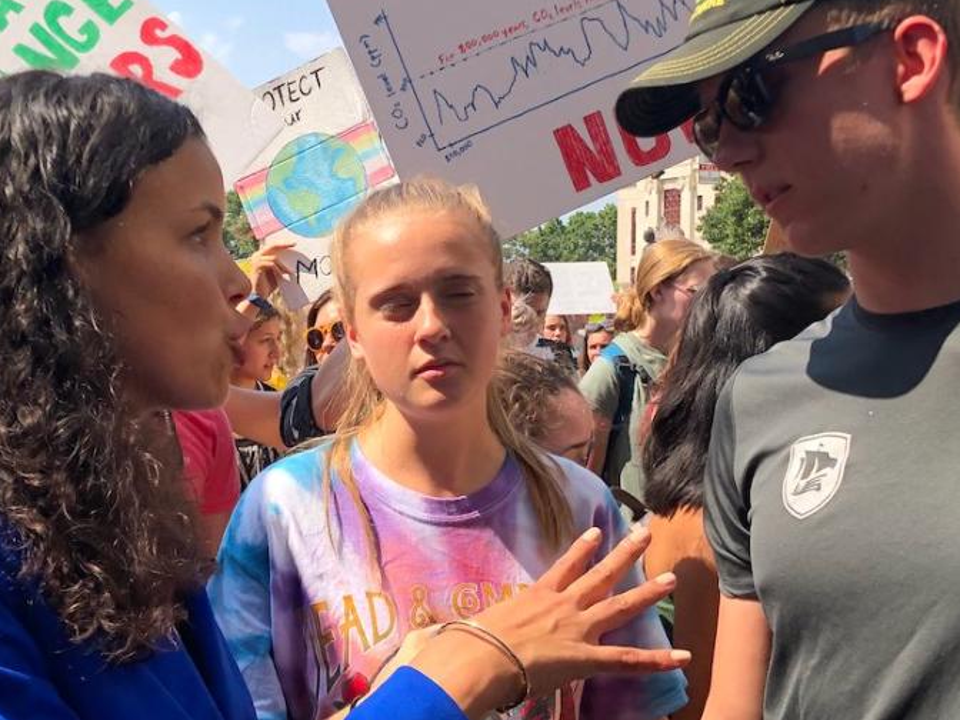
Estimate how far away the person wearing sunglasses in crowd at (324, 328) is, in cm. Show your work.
Edge pixels: (330, 289), (309, 367)
Actual size ~ 34.7 cm
Apparent size = sqrt((330 - 309)**2 + (367 - 289)**2) = 81 px
Focal length ~ 1160 px
Distance from the camera = focal length * actual size / apparent size = 1160 * 34.7 / 81 = 496.9 cm
